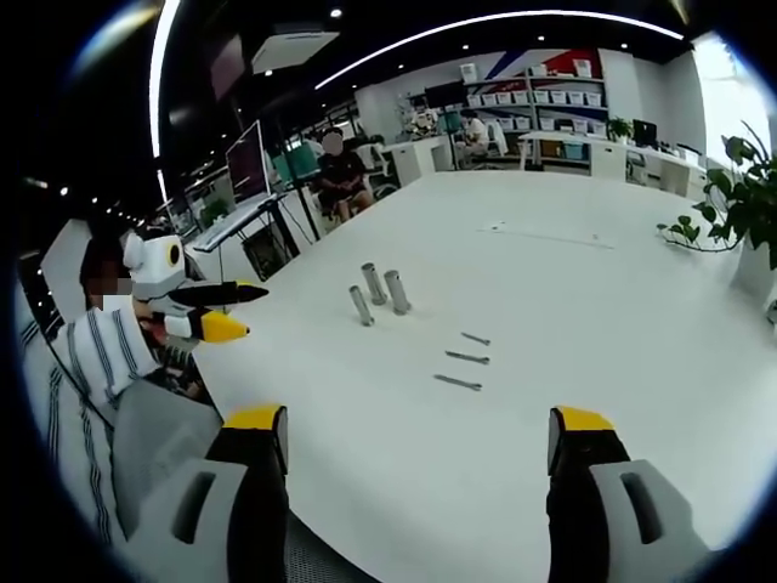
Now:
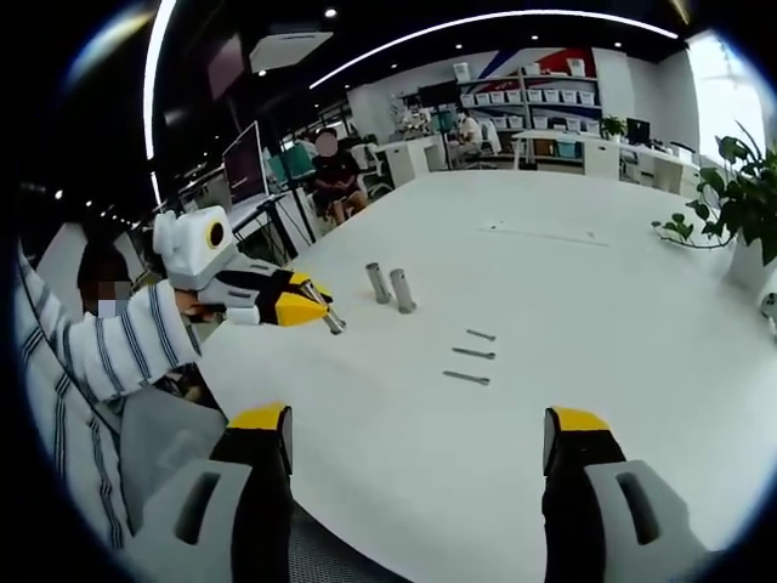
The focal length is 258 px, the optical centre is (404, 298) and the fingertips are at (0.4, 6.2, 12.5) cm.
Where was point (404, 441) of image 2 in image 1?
[394, 446]
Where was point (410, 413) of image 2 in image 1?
[401, 418]
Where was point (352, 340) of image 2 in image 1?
[347, 342]
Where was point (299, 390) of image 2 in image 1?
[294, 391]
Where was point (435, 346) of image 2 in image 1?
[429, 350]
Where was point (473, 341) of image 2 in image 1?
[468, 345]
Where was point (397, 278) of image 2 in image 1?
[392, 279]
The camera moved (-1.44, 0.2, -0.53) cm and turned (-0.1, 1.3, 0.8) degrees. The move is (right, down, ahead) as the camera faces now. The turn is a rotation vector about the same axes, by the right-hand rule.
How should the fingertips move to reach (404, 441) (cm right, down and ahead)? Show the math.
In image 1: (394, 446)
Lens distortion: too large to triangulate
Depth ≈ 22.6 cm
Right of the camera ≈ 0.1 cm
Down from the camera ≈ 14.1 cm
From the fingertips = (right, down, depth) − fingertips = (0.1, 14.1, 22.6) − (0.4, 6.2, 12.5) = (-0.3, 7.9, 10.1) cm
Is that point where the fingertips would close? no
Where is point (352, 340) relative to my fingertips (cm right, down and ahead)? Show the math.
In image 1: (347, 342)
Lens distortion: small
Without the rotation = (347, 342) rotated by (0.1, -1.3, -0.8) degrees = (341, 343)
Disparity in x = 341 − 352 = -11 px
Pixels from centre = 341 − 404 = -63 px
Depth = (focal length × move right − pixels from centre × move ahead) / disparity = (258 × (-1.44) − (-63) × (-0.53)) / (-11) = (-371.52 − 33.39) / (-11) = -404.91 / (-11) = 36.8 cm
Right of the camera ≈ -7.5 cm
Down from the camera ≈ 6.2 cm
From the fingertips = (right, down, depth) − fingertips = (-7.5, 6.2, 36.8) − (0.4, 6.2, 12.5) = (-7.9, 0.0, 24.3) cm
Is that point where the fingertips would close? no
